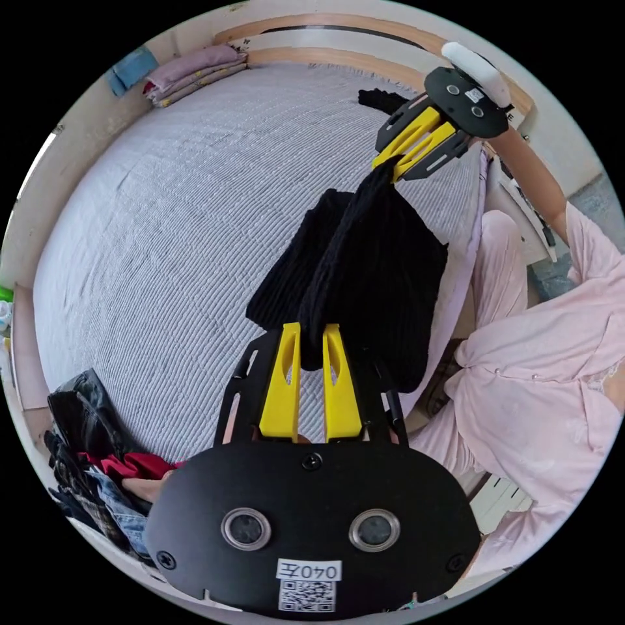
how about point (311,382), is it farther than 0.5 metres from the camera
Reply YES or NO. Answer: NO
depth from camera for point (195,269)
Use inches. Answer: It's 10.0 inches away.
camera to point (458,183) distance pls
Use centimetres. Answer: I'd estimate 30.9 centimetres.
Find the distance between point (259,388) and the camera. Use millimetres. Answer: I'd say 75 millimetres.
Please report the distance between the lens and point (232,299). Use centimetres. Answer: Looks like 24.7 centimetres.
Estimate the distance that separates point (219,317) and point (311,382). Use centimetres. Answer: 15.9 centimetres
